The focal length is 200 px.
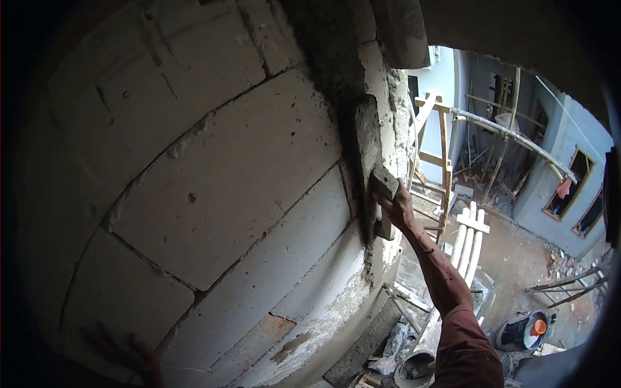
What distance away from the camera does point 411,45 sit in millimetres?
242

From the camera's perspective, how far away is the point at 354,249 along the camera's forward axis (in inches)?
25.15

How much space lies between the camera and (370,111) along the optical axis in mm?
346

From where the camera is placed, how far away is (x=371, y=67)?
1.175ft

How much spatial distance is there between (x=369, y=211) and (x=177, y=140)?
1.508ft

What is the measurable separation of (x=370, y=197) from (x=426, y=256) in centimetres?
19.6

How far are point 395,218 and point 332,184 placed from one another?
0.171m

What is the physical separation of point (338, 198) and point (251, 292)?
27.3 cm

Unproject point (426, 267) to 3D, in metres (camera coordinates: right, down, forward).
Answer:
(0.247, 0.155, 0.375)

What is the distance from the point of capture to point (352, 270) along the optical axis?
715mm

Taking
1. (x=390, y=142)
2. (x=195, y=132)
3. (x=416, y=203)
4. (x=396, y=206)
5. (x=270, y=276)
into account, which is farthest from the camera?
(x=416, y=203)

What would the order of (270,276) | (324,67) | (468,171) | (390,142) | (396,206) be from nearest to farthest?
(324,67) < (270,276) < (396,206) < (390,142) < (468,171)

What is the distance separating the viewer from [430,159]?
1689mm

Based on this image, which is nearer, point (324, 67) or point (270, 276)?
point (324, 67)

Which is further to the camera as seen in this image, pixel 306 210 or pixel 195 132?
pixel 306 210

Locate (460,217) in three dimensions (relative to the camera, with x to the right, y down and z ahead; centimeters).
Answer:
(127.4, 18.0, 141.1)

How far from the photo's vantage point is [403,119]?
54.1cm

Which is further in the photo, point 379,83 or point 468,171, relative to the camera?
point 468,171

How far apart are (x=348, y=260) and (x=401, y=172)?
376 millimetres

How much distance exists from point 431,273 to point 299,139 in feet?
1.266

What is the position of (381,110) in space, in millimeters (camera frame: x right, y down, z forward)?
(168, -220, 453)

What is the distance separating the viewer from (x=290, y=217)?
0.352 meters

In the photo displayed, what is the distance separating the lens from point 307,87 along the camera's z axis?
0.891ft
